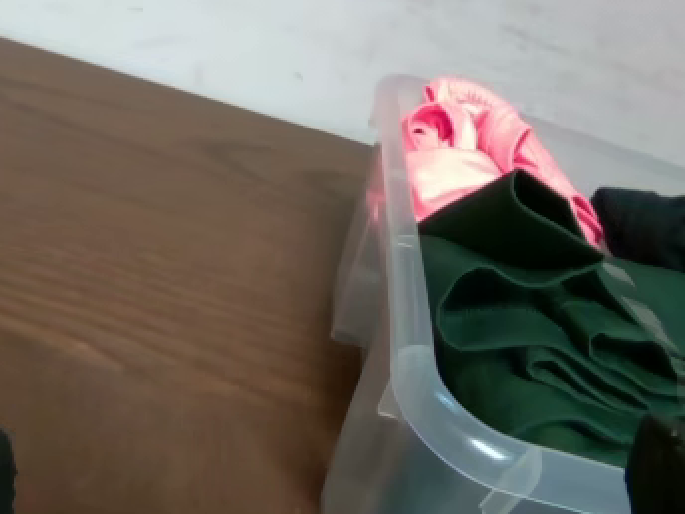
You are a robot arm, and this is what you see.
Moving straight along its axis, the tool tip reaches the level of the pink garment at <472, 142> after 10.2 in.
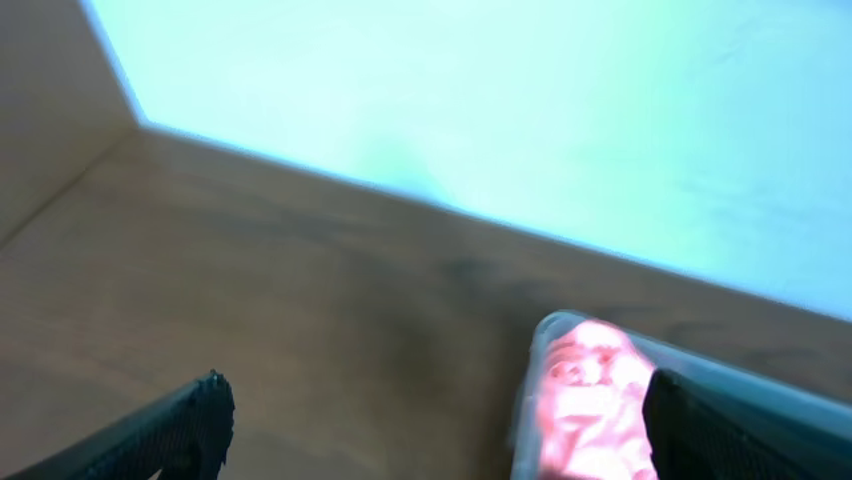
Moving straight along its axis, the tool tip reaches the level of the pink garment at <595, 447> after 6.4 in.
